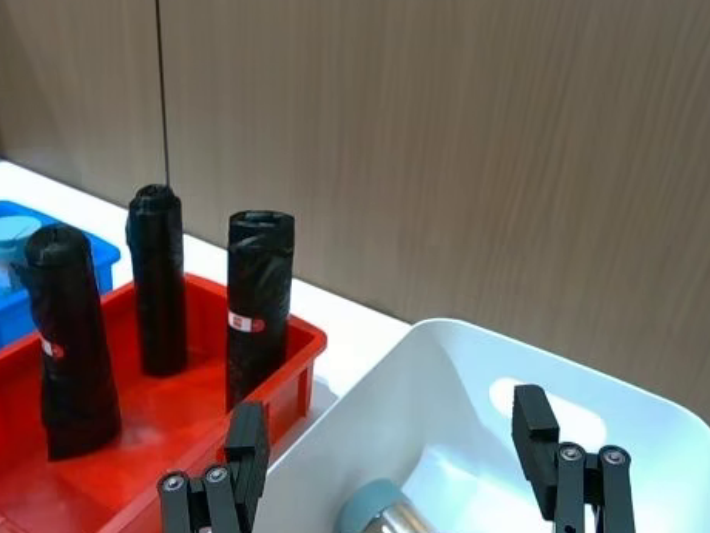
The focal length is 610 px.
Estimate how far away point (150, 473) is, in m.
0.416
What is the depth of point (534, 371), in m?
0.400
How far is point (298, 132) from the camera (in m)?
0.605
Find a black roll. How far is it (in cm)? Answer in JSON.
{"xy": [153, 229], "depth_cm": 44.9}
